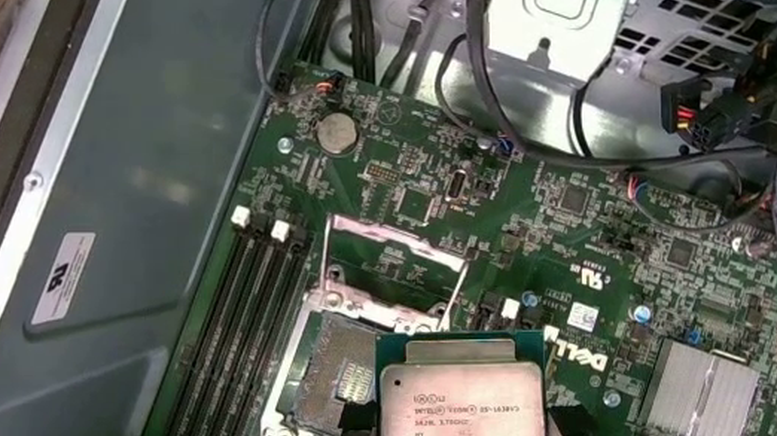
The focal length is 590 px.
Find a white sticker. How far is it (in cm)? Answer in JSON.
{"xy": [64, 274], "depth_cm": 18.5}
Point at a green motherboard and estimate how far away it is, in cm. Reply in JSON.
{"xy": [621, 292], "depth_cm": 29.0}
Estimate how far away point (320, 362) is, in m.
0.29
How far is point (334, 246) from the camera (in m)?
0.29
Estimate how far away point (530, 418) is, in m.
0.15
